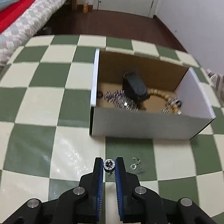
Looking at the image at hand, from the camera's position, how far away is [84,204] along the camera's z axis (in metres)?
0.064

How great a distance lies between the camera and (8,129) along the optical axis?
7.77 inches

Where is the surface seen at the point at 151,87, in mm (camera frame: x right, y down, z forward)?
(82, -52, 297)

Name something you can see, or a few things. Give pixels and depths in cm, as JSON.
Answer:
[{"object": "checkered table", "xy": [39, 137], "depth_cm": 20.1}, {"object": "small round silver pendant", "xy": [109, 164], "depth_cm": 12.2}]

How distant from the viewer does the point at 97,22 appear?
154.4cm

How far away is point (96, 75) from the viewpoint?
191 mm

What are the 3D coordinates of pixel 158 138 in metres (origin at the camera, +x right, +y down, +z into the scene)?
(0.074, 0.041, 0.226)

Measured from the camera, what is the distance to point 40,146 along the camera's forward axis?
7.65 inches

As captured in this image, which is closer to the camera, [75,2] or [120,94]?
[120,94]

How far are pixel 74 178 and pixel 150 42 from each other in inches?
60.99

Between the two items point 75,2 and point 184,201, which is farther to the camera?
point 75,2

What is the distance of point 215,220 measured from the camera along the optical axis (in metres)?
0.157

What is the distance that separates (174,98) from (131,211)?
0.269 meters

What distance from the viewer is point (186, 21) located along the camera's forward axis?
4.013 feet

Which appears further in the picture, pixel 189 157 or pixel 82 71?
pixel 82 71

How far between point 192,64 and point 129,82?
1.043 ft

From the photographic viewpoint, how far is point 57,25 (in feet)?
4.546

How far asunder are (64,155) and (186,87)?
0.249 m
